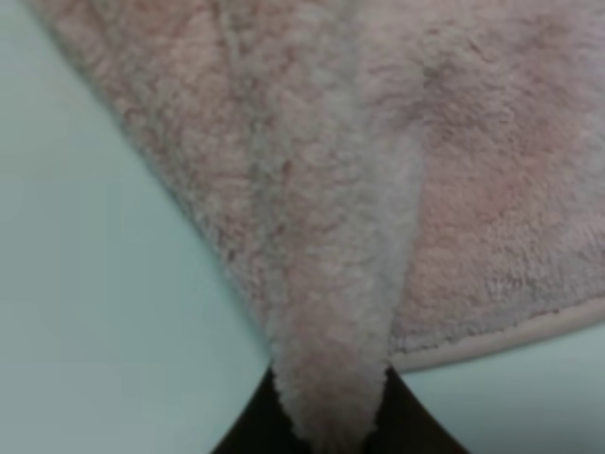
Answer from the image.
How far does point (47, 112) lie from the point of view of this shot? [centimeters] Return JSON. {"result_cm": 11.5}
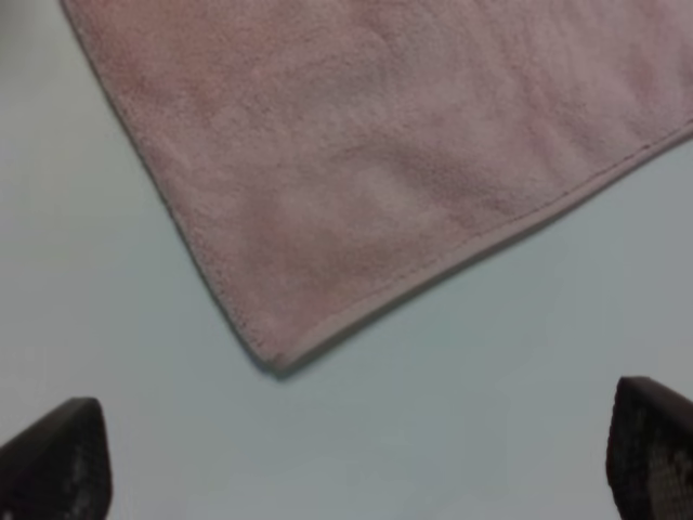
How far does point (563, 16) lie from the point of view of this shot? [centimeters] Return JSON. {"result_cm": 28.9}
